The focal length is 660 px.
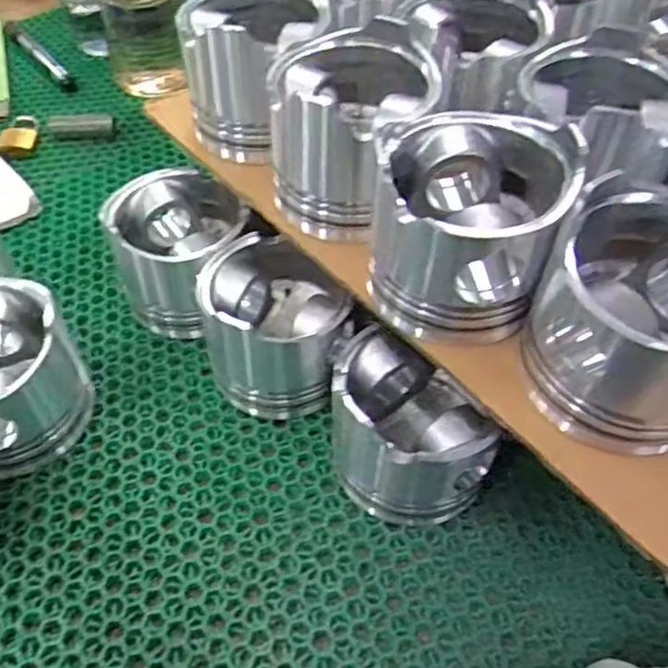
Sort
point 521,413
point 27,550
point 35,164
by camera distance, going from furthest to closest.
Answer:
point 35,164
point 27,550
point 521,413

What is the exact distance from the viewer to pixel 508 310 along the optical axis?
0.335m

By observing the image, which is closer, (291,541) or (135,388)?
(291,541)

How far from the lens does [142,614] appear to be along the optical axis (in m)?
0.342

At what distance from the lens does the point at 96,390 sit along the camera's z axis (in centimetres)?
42.6

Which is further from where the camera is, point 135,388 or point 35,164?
point 35,164

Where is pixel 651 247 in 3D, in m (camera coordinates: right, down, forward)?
(0.148, -0.040, 0.312)

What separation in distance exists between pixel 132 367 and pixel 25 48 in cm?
42.5

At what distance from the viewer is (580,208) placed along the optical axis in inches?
11.05

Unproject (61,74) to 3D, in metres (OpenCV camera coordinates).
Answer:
(-0.269, -0.256, 0.650)

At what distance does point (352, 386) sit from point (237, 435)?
89 mm

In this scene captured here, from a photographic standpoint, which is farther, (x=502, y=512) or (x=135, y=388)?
(x=135, y=388)

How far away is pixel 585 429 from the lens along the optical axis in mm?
308

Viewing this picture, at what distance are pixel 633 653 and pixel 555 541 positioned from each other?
64 millimetres

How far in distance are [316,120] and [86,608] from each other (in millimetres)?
283

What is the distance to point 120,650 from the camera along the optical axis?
0.331 m

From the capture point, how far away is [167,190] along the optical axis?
455 millimetres

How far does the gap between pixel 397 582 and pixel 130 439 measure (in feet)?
0.595

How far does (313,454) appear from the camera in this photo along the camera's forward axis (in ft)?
1.325

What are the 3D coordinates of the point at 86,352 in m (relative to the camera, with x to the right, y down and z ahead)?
(-0.168, 0.013, 0.446)

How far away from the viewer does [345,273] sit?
36.7cm

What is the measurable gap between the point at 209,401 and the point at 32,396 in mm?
105

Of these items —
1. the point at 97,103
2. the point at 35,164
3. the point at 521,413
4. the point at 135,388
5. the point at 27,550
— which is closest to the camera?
the point at 521,413
